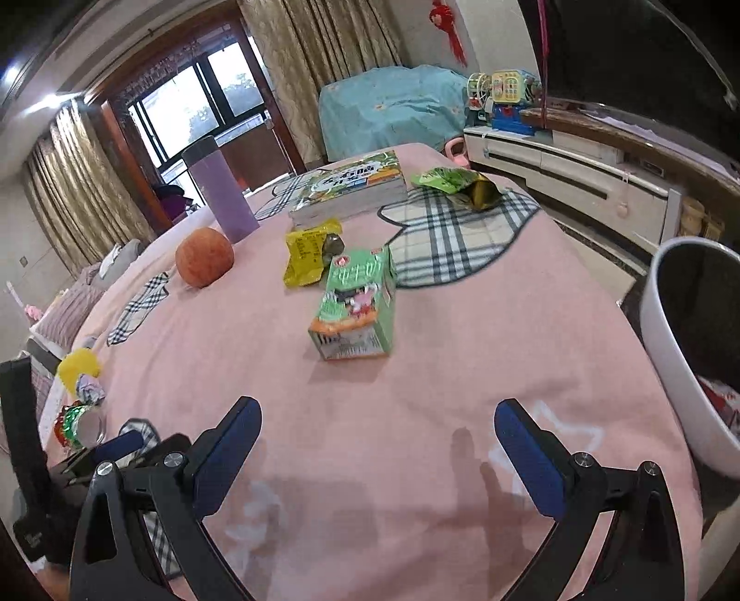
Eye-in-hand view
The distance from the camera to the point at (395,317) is 20.6 centimeters.
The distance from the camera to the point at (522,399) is 13.3 centimeters.
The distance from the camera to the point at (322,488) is 13.1 centimeters.
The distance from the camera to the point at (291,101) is 170.4 centimeters.
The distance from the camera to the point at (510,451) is 9.2 centimeters.
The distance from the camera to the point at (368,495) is 12.2 centimeters.
